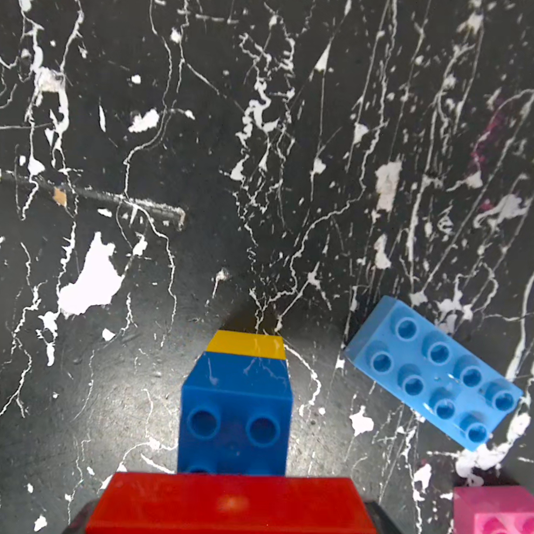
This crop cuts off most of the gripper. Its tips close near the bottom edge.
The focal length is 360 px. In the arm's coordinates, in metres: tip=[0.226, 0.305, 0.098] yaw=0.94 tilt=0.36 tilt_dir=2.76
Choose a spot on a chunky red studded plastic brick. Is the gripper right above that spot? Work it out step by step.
Chunky red studded plastic brick: pixel (231, 512)
Spot straight below the gripper: (239, 518)
Offset right in the picture ≈ -0.001 m
Offset up in the picture ≈ 0.009 m
Picture right, in the arm's axes = (cos(yaw), sin(yaw)) = (cos(0.94), sin(0.94)) = (0.590, 0.808)
Picture up, in the arm's axes = (-sin(yaw), cos(yaw)) = (-0.808, 0.590)
Move = offset right · picture right + offset up · picture up = -0.001 · (0.590, 0.808) + 0.009 · (-0.808, 0.590) = (-0.008, 0.005) m
Goal = tip + move = (0.226, 0.305) + (-0.008, 0.005) = (0.218, 0.310) m
Length of the move = √((-0.008)² + 0.005²) = 0.009 m
Lined up (within 0.02 m)? 0.009 < 0.02, so yes
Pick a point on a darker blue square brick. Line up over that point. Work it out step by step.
Darker blue square brick: pixel (234, 410)
Spot straight below the gripper: (239, 518)
Offset right in the picture ≈ -0.002 m
Offset up in the picture ≈ 0.023 m
Picture right, in the arm's axes = (cos(yaw), sin(yaw)) = (cos(0.94), sin(0.94)) = (0.590, 0.808)
Picture up, in the arm's axes = (-sin(yaw), cos(yaw)) = (-0.808, 0.590)
Move = offset right · picture right + offset up · picture up = -0.002 · (0.590, 0.808) + 0.023 · (-0.808, 0.590) = (-0.020, 0.012) m
Goal = tip + move = (0.226, 0.305) + (-0.020, 0.012) = (0.206, 0.317) m
Length of the move = √((-0.020)² + 0.012²) = 0.023 m
Lined up to begin with (within 0.02 m)? 0.023 ≥ 0.02, so no
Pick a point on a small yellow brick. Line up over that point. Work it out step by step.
Small yellow brick: pixel (245, 343)
Spot straight below the gripper: (239, 518)
Offset right in the picture ≈ -0.003 m
Offset up in the picture ≈ 0.031 m
Picture right, in the arm's axes = (cos(yaw), sin(yaw)) = (cos(0.94), sin(0.94)) = (0.590, 0.808)
Picture up, in the arm's axes = (-sin(yaw), cos(yaw)) = (-0.808, 0.590)
Move = offset right · picture right + offset up · picture up = -0.003 · (0.590, 0.808) + 0.031 · (-0.808, 0.590) = (-0.027, 0.016) m
Goal = tip + move = (0.226, 0.305) + (-0.027, 0.016) = (0.199, 0.321) m
Length of the move = √((-0.027)² + 0.016²) = 0.031 m
Lined up to begin with (within 0.02 m)? 0.031 ≥ 0.02, so no
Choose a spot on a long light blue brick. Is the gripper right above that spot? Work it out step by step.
Long light blue brick: pixel (433, 377)
Spot straight below the gripper: (239, 518)
Offset right in the picture ≈ 0.077 m
Offset up in the picture ≈ 0.019 m
Picture right, in the arm's axes = (cos(yaw), sin(yaw)) = (cos(0.94), sin(0.94)) = (0.590, 0.808)
Picture up, in the arm's axes = (-sin(yaw), cos(yaw)) = (-0.808, 0.590)
Move = offset right · picture right + offset up · picture up = 0.077 · (0.590, 0.808) + 0.019 · (-0.808, 0.590) = (0.030, 0.073) m
Goal = tip + move = (0.226, 0.305) + (0.030, 0.073) = (0.256, 0.378) m
Length of the move = √(0.030² + 0.073²) = 0.079 m
Lined up (within 0.02 m)? 0.079 ≥ 0.02, so no
